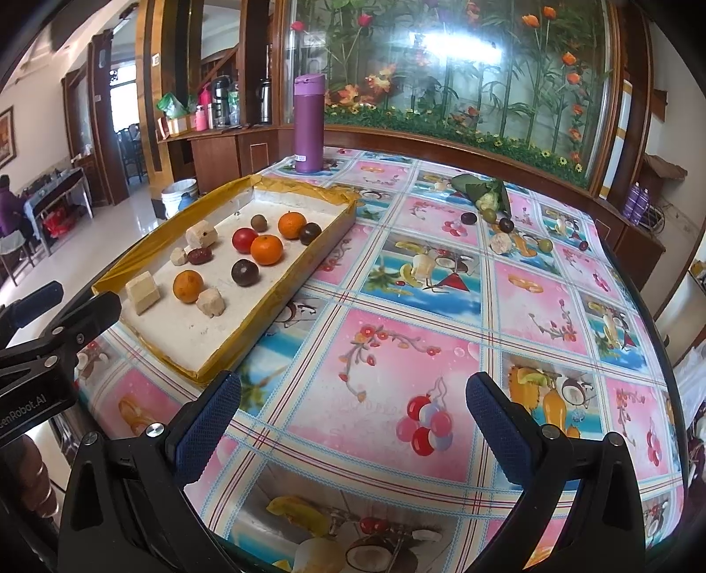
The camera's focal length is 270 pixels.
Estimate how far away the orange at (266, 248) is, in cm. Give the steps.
Physical size ≈ 3.3 cm
Endpoints: (266, 234), (266, 265)
Size in the image = 265 - 234 = 31 px
Depth = focal length * physical size / size in the image = 270 * 3.3 / 31 = 28.7 cm
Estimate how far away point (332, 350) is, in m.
0.211
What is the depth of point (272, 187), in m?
0.376
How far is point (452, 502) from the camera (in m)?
0.121
